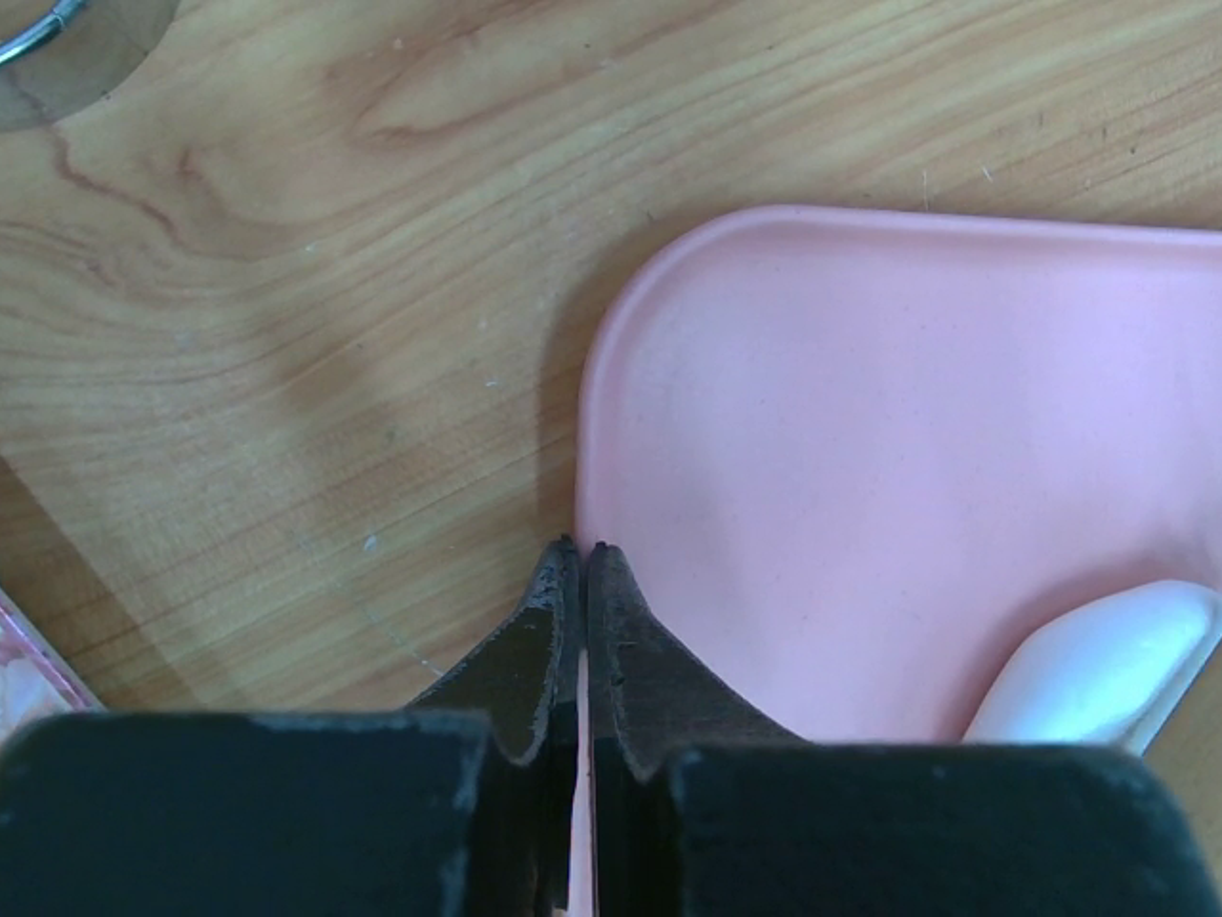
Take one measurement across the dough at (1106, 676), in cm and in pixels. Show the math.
True span ≈ 3.2 cm
Edges: (1038, 629), (1165, 717)
Apparent span = √((1165 - 1038)² + (717 - 629)²) = 155 px
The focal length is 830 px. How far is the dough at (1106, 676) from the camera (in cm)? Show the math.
Depth = focal length · true span / apparent span = 830 · 3.2 / 155 = 17.1 cm
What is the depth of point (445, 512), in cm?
14.8
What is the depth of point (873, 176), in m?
0.153
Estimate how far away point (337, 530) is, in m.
0.143
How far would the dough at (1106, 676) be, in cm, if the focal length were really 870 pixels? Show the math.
Depth = focal length · true span / apparent span = 870 · 3.2 / 155 = 18.0 cm
